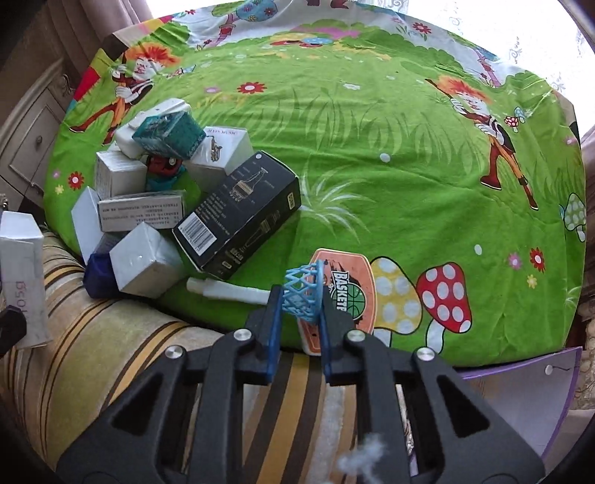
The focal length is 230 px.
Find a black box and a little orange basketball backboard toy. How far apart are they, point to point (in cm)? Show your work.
Black box: at (238, 215), depth ≈ 13.4 cm
Little orange basketball backboard toy: at (342, 290), depth ≈ 12.9 cm
Gap across the image ≈ 7.6 cm
Depth gap = 13.4 - 12.9 = 0.5 cm
Total distance = √(gap across the image² + depth gap²) = √(7.6² + 0.5²) = 7.6 cm
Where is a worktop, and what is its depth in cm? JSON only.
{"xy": [372, 149], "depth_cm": 19.8}
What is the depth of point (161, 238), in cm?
14.6
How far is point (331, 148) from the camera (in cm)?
19.8
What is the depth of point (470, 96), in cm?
25.2
